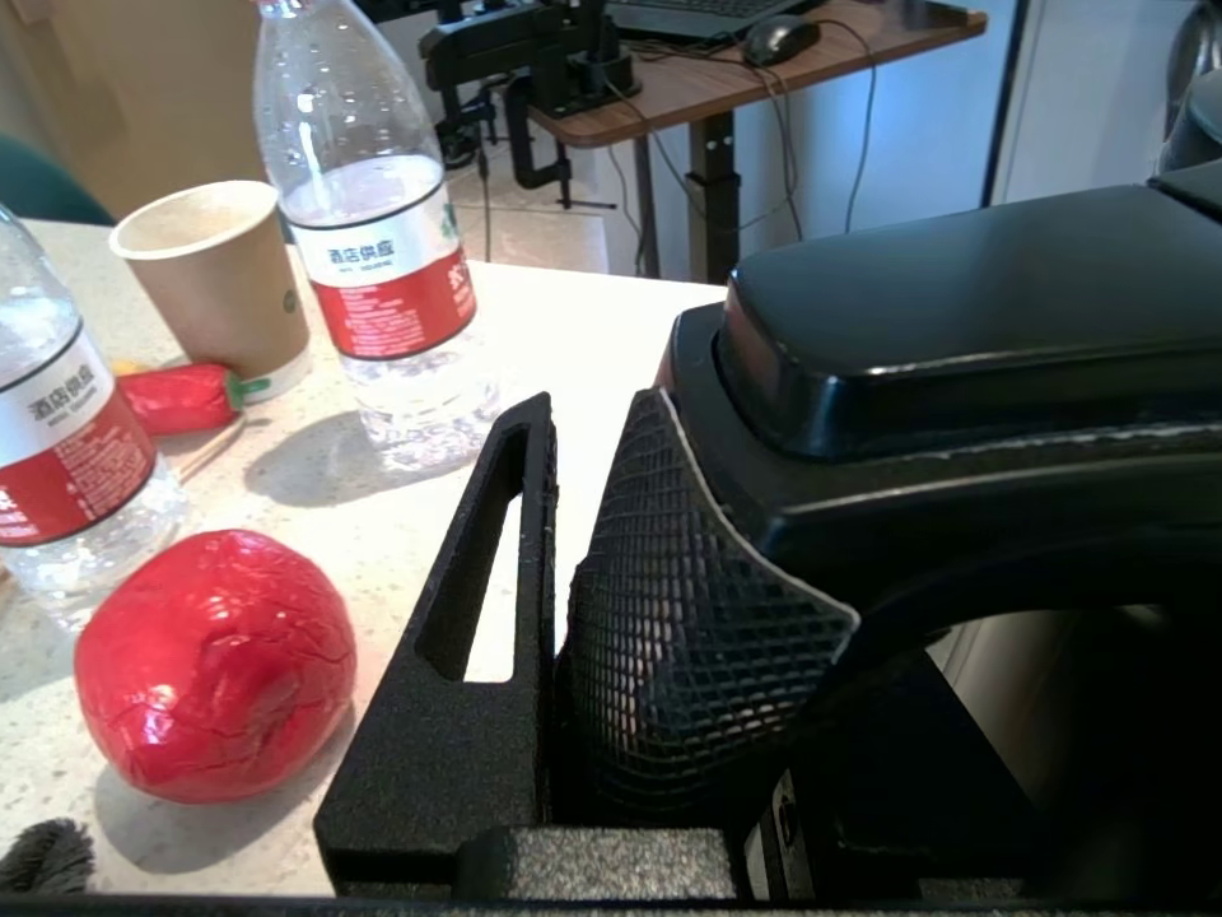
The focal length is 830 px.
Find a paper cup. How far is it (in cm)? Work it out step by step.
Pixel: (219, 288)
Opposite edges: (183, 191), (246, 404)
Apparent span = √((246 - 183)² + (404 - 191)²) = 222 px
Actual span ≈ 11.5 cm
Distance from the camera = focal length · actual span / apparent span = 830 · 11.5 / 222 = 43.0 cm
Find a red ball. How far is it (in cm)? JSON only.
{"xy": [213, 662], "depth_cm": 22.5}
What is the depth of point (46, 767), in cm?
28.6
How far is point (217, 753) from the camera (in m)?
0.226
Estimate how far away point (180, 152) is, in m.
2.255
